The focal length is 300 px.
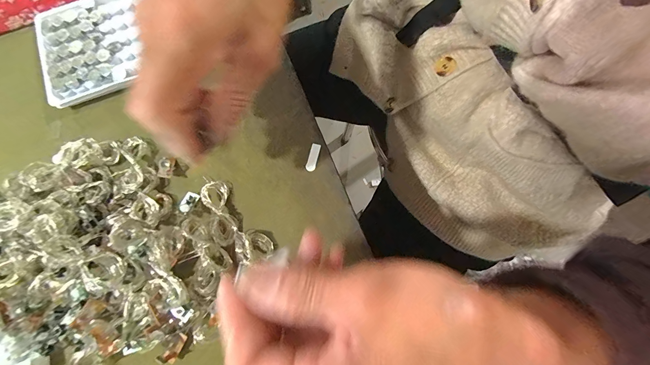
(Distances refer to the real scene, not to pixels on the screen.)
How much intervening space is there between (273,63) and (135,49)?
169 millimetres

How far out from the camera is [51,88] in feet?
0.855

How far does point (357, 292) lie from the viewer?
12.7 cm

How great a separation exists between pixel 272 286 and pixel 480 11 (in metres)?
0.251

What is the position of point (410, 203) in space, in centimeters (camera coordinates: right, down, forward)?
(11.9, 3.0, 42.2)

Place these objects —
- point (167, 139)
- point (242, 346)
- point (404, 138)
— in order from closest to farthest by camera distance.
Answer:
point (242, 346), point (167, 139), point (404, 138)

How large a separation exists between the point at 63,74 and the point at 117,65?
45 mm

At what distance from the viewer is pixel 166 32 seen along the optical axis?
13.7 cm

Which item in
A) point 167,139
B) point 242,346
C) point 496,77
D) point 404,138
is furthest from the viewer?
point 404,138

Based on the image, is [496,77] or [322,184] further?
[496,77]

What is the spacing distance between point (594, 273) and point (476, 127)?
0.518 feet

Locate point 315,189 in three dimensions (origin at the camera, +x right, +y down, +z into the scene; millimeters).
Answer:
(-8, 6, 249)

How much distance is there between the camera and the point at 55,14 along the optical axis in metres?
0.274

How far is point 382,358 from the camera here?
120mm

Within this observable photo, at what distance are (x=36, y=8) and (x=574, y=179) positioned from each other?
0.540 m

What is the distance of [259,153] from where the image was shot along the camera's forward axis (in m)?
0.258

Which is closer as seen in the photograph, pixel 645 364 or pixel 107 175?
pixel 645 364

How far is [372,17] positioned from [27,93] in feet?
1.242

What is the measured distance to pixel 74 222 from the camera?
23.4 cm

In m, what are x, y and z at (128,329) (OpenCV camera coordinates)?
(-0.140, 0.105, 0.216)

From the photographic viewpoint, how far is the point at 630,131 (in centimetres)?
17.5

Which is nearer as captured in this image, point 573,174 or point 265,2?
point 265,2

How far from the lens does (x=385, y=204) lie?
0.472 metres
